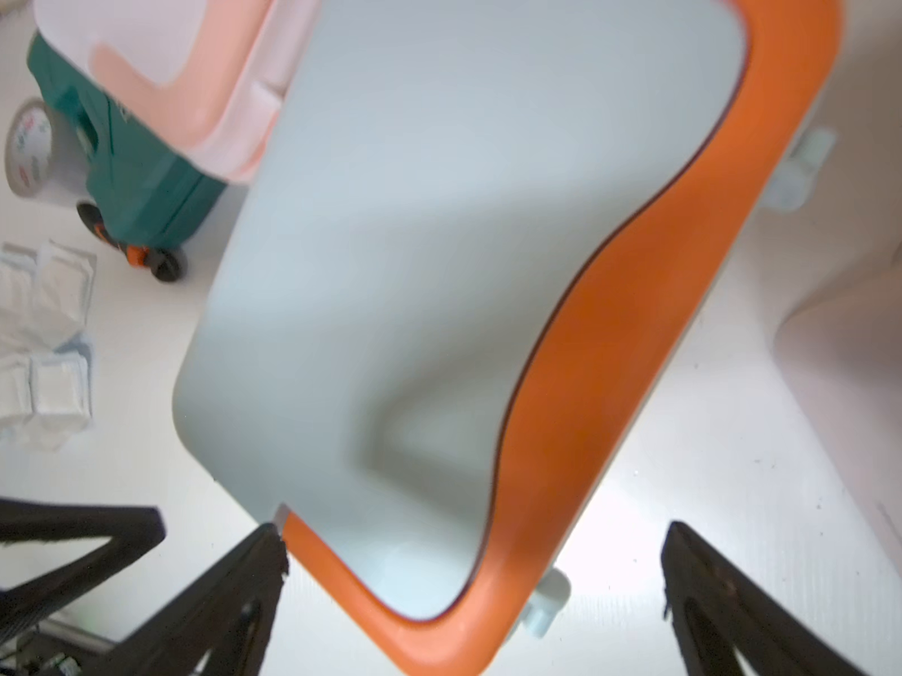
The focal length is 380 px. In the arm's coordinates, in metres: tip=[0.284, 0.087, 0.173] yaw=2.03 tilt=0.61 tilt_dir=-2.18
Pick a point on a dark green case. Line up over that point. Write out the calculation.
Dark green case: at (139, 175)
Going straight down, the gripper lands at: (479, 530)
Gap right in the picture: about -0.320 m
Gap up in the picture: about 0.179 m
Picture right, in the arm's axes = (cos(yaw), sin(yaw)) = (cos(2.03), sin(2.03)) = (-0.443, 0.896)
Picture up, in the arm's axes = (-sin(yaw), cos(yaw)) = (-0.896, -0.443)
Move = gap right * picture right + gap up * picture up = -0.320 * (-0.443, 0.896) + 0.179 * (-0.896, -0.443) = (-0.019, -0.366) m
New position = tip + move = (0.284, 0.087) + (-0.019, -0.366) = (0.265, -0.279) m
Distance to move = sqrt((-0.019)^2 + (-0.366)^2) = 0.366 m
Lined up to begin with (within 0.02 m)? 0.366 >= 0.02, so no
